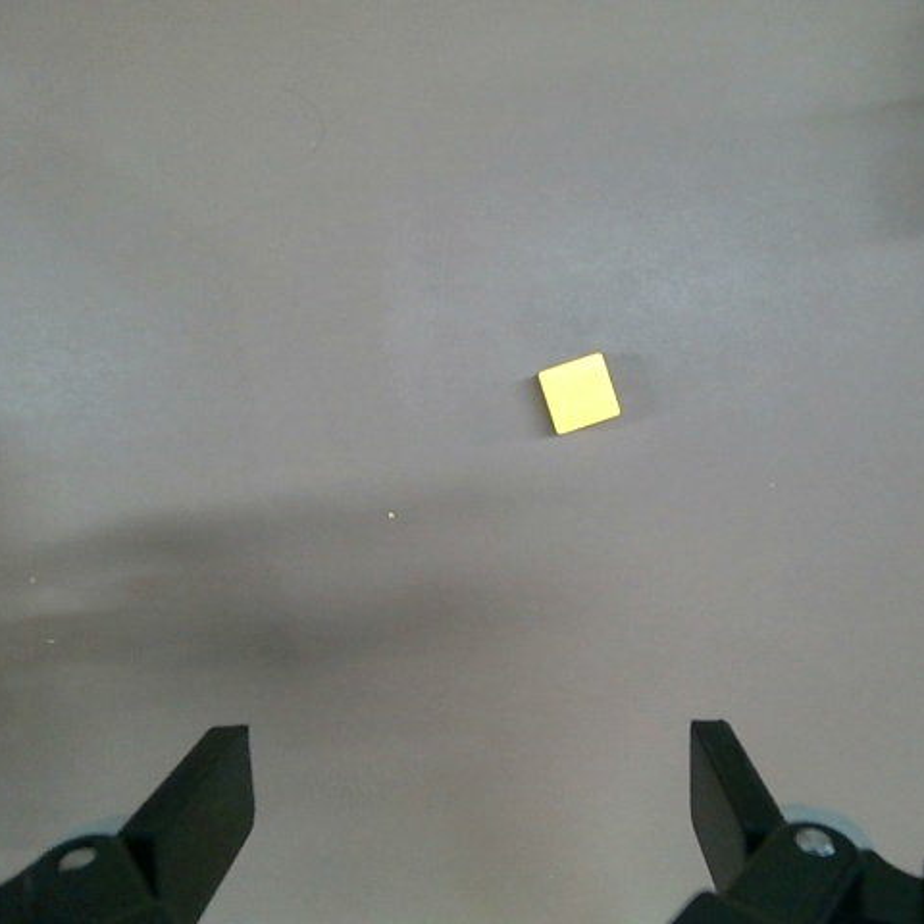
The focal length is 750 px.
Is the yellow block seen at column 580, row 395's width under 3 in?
yes
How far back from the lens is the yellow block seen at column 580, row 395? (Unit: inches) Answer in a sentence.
Its depth is about 21.7 in.
